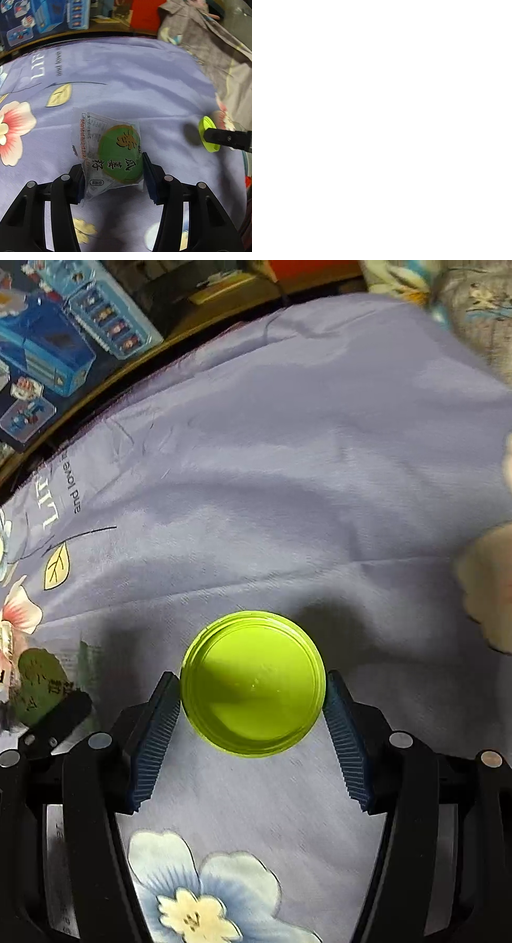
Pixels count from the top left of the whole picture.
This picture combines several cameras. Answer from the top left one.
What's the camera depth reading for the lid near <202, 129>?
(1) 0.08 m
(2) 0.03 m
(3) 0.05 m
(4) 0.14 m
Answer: (4) 0.14 m
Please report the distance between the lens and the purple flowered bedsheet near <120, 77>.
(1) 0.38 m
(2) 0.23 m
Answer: (2) 0.23 m
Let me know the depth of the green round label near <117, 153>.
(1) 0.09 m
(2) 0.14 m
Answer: (1) 0.09 m
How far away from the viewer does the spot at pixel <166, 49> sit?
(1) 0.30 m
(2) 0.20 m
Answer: (1) 0.30 m
